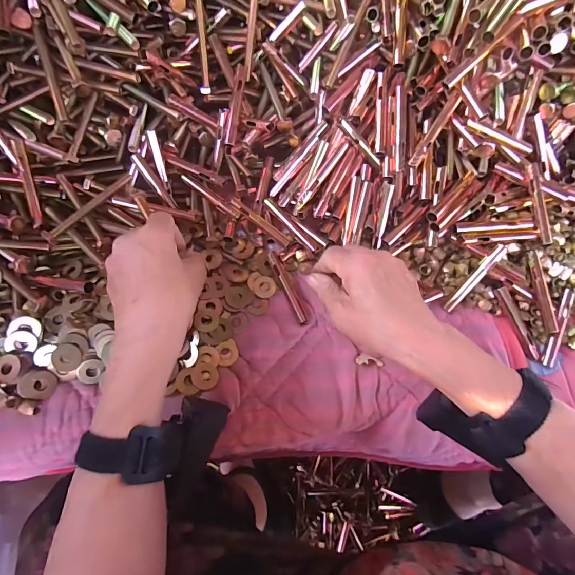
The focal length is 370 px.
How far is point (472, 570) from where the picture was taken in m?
0.37

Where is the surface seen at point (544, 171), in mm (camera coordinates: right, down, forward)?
(286, -129, 409)

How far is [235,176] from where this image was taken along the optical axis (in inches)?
16.66

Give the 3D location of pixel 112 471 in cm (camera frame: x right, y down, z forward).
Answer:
(-11.3, 11.9, 23.9)

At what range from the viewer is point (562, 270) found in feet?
1.26

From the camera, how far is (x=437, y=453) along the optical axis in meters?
0.39

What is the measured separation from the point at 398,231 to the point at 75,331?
330 mm

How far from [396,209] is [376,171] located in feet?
0.15

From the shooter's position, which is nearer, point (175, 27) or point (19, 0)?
point (19, 0)

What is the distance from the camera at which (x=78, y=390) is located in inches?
13.15

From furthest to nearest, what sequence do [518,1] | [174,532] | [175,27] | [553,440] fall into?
[175,27] > [518,1] > [174,532] > [553,440]

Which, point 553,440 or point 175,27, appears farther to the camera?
point 175,27

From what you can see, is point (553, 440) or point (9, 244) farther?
point (9, 244)

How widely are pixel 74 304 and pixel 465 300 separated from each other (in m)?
0.39

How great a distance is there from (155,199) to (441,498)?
0.66 meters

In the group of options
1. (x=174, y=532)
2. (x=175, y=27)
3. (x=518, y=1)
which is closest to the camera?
(x=174, y=532)

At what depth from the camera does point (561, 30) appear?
331mm

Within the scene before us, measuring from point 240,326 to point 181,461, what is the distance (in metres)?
0.14

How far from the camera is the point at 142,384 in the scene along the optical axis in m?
0.26

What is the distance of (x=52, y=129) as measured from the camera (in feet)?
1.24

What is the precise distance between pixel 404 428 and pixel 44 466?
1.079 feet

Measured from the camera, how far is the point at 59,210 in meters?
0.42

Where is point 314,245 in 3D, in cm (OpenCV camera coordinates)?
(3.0, -4.5, 39.7)
